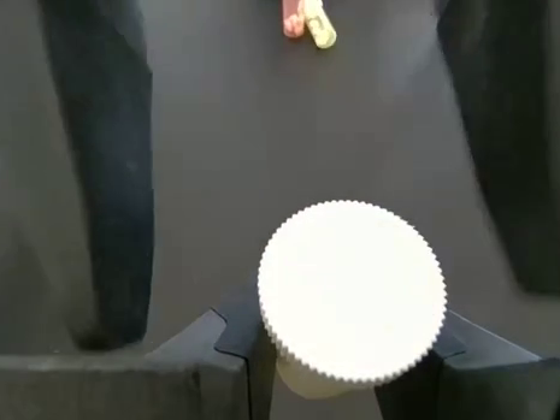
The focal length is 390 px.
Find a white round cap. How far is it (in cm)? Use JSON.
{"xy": [352, 281], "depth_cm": 5.8}
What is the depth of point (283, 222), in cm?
29.7
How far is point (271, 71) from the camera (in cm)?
39.4
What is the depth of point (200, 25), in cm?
44.1
